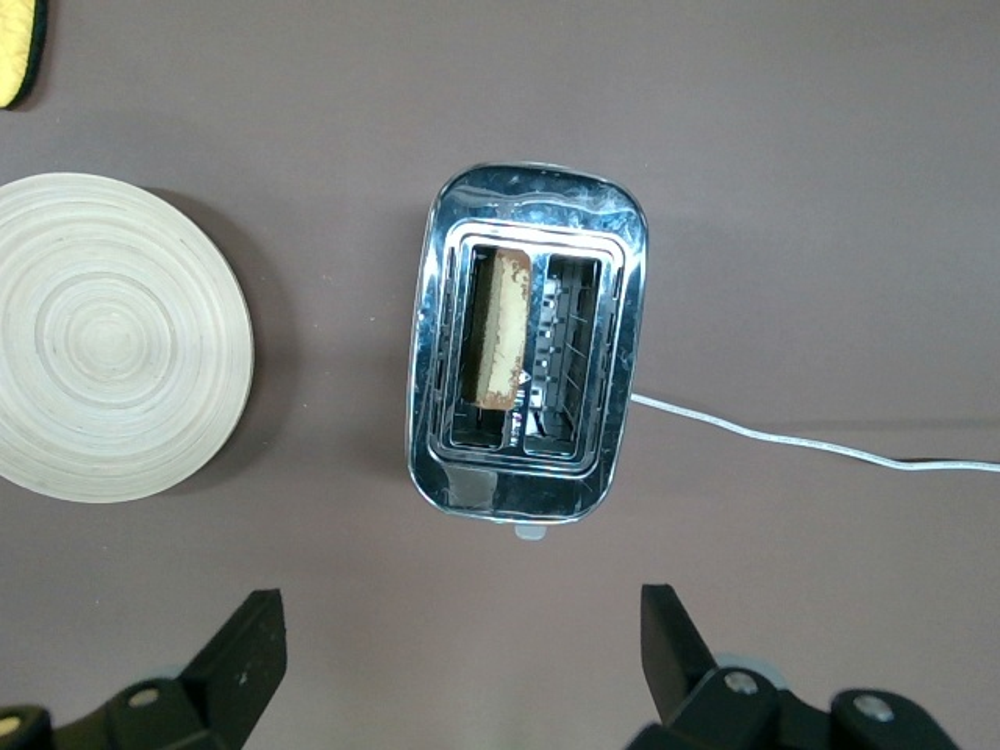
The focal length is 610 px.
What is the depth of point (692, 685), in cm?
11.3
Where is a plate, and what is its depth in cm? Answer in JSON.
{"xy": [127, 336], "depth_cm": 57.2}
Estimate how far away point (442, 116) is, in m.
0.558
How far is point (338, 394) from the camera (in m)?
0.597
